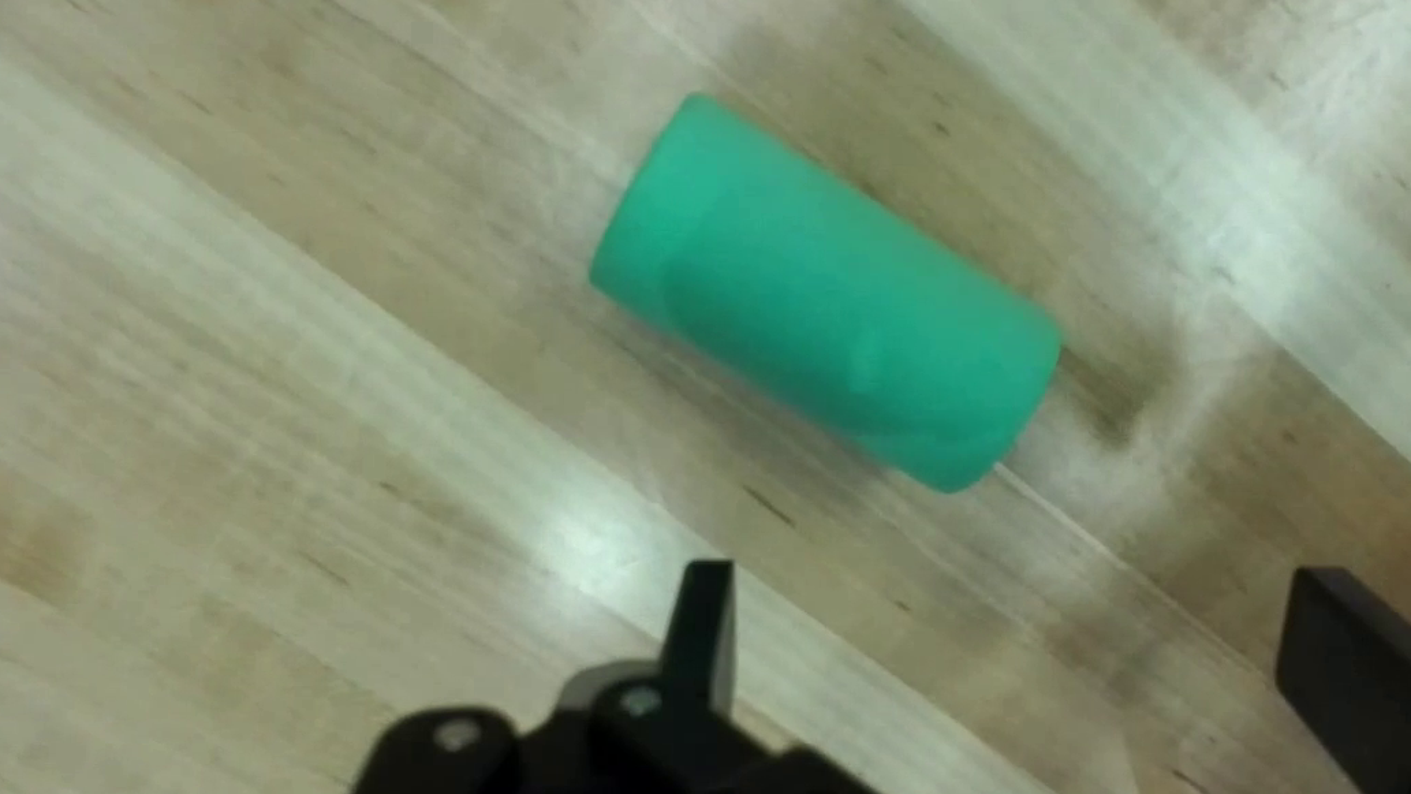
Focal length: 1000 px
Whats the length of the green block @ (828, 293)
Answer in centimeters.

That's around 7.4 cm.

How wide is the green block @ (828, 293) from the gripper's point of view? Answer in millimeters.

36 mm wide.

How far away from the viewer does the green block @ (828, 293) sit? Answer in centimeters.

That's 16.0 cm.

